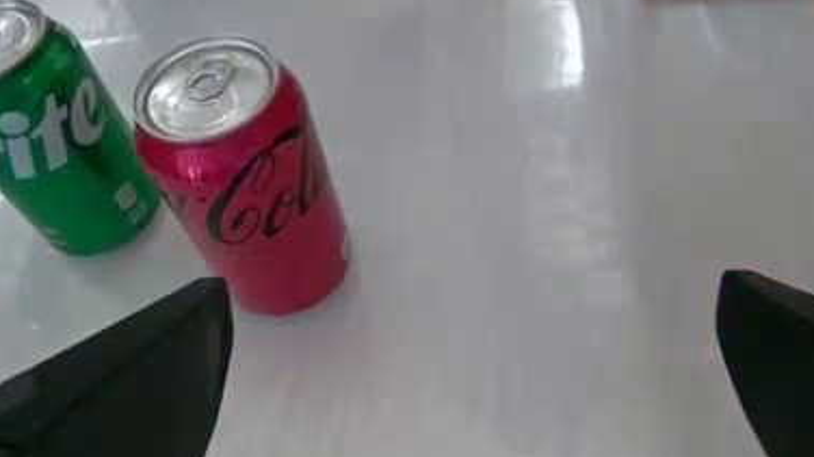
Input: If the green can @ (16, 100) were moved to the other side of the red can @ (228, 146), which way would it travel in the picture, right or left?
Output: right
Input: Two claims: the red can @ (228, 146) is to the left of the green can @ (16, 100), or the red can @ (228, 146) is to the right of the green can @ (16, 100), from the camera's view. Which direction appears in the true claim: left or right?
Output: right
